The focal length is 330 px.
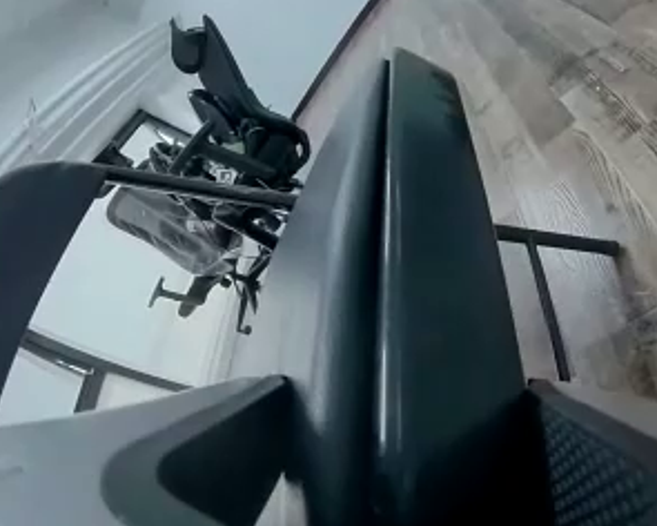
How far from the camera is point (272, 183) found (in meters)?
1.248

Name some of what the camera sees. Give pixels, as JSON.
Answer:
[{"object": "dark seat", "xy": [401, 237]}]

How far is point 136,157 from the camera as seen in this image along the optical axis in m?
3.487

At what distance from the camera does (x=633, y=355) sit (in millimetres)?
335

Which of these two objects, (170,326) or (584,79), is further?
(170,326)

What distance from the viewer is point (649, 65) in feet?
1.237

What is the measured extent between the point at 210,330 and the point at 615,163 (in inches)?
126.95

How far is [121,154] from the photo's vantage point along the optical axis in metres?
1.735

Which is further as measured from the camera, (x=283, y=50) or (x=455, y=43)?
(x=283, y=50)

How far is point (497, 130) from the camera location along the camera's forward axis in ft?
2.438

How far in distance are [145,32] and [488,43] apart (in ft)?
12.774

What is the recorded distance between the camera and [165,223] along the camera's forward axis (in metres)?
1.771

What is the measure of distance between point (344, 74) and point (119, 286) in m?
2.847

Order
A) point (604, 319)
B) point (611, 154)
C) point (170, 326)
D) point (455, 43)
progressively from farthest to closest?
1. point (170, 326)
2. point (455, 43)
3. point (611, 154)
4. point (604, 319)

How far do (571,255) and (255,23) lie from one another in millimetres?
4364

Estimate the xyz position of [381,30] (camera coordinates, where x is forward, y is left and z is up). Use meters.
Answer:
(2.414, -0.380, 1.957)

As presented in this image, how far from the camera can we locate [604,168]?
44.2cm

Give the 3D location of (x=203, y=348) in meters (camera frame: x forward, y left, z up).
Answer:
(3.030, 1.120, -0.768)
